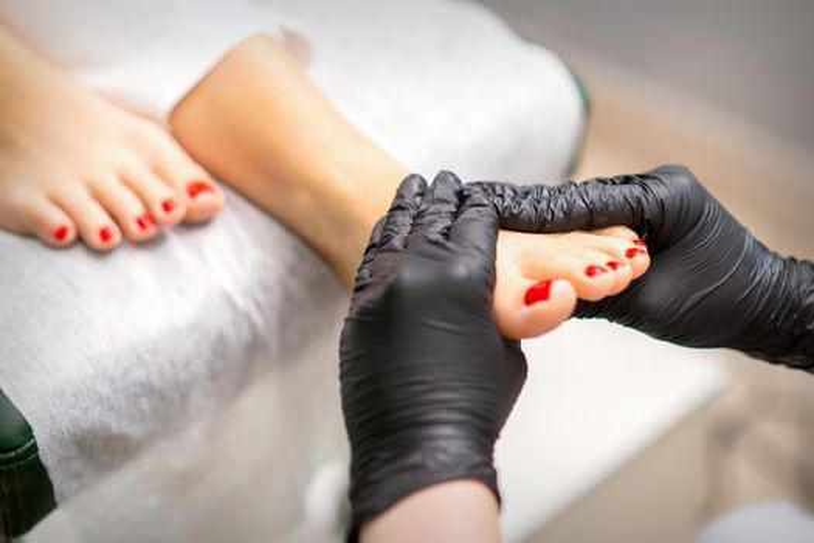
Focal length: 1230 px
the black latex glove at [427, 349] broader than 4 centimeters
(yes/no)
Yes.
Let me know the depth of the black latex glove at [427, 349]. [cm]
Approx. 62.8 centimeters.
